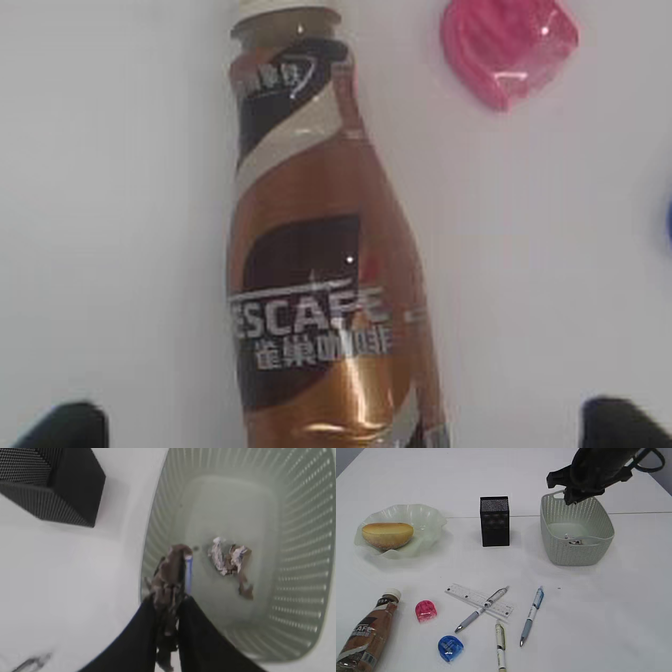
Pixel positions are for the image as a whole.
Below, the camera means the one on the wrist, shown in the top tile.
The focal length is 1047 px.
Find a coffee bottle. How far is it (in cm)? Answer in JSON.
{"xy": [324, 342], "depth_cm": 27.8}
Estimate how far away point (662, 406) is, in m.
0.346
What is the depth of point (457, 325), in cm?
34.0
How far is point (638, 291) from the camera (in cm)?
34.7
